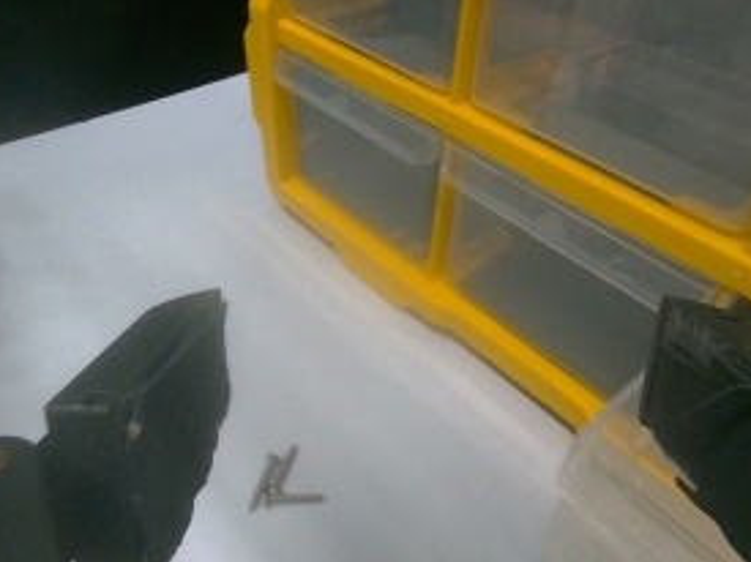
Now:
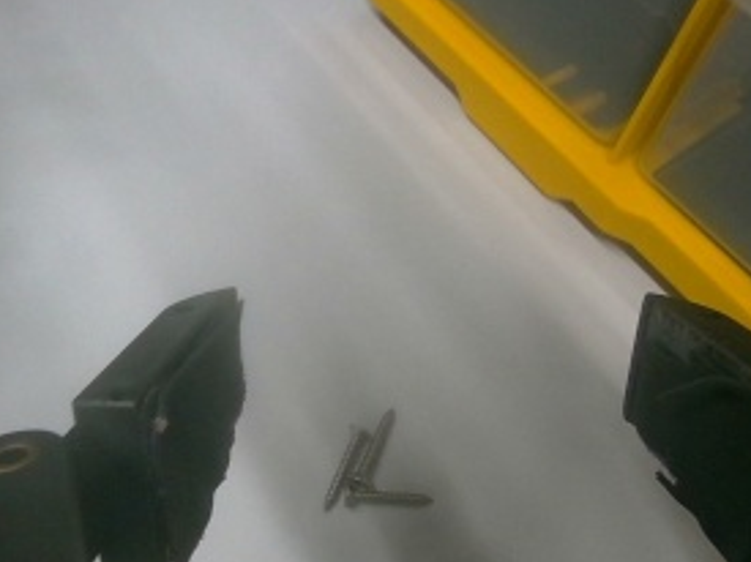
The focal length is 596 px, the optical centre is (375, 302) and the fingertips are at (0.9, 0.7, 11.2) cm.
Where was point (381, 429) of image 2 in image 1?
[288, 456]
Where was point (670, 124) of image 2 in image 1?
[455, 252]
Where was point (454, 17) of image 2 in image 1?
[330, 206]
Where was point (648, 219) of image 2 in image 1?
[458, 313]
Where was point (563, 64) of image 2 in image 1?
[399, 226]
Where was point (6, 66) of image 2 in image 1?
[24, 255]
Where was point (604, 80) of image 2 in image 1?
[423, 233]
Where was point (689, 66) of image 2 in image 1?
[453, 218]
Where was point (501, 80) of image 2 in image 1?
[362, 240]
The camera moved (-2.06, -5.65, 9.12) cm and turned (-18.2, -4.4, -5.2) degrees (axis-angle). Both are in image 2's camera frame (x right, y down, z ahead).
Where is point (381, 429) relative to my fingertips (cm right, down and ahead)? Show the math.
Match in image 1: (288, 456)
Lens distortion: small
Without the rotation = (288, 456) rotated by (18.2, 4.4, 5.2) degrees = (332, 257)
Parallax in y = 257 − 429 = -172 px
Pixels from centre = 257 − 302 = -45 px
Depth = (focal length × move down − pixels from centre × move ahead) / parallax = (596 × (-5.65) − (-45) × 9.12) / (-172) = (-3367.4 − (-410.4)) / (-172) = -2957 / (-172) = 17.2 cm
Right of the camera = (x − centre x) × depth / focal length = (381 − 375) × 17.2 / 596 = 0.2 cm
Down from the camera = (y − centre y) × depth / focal length = (429 − 302) × 17.2 / 596 = 3.7 cm
From the fingertips = (right, down, depth) − fingertips = (0.2, 3.7, 17.2) − (0.9, 0.7, 11.2) = (-0.7, 3.0, 6.0) cm
Between the fingers? no
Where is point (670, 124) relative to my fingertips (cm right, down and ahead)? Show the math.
Match in image 1: (455, 252)
Lens distortion: small
Without the rotation = (455, 252) rotated by (18.2, 4.4, 5.2) degrees = (525, 58)
Parallax in x = 525 − 670 = -145 px
Pixels from centre = 525 − 375 = 150 px
Depth = (focal length × move right − pixels from centre × move ahead) / parallax = (596 × (-2.06) − 150 × 9.12) / (-145) = (-1227.76 − 1368) / (-145) = -2595.76 / (-145) = 17.9 cm
Right of the camera = (x − centre x) × depth / focal length = (670 − 375) × 17.9 / 596 = 8.9 cm
Down from the camera = (y − centre y) × depth / focal length = (124 − 302) × 17.9 / 596 = -5.3 cm
From the fingertips = (right, down, depth) − fingertips = (8.9, -5.3, 17.9) − (0.9, 0.7, 11.2) = (8.0, -6.0, 6.7) cm
Between the fingers? no
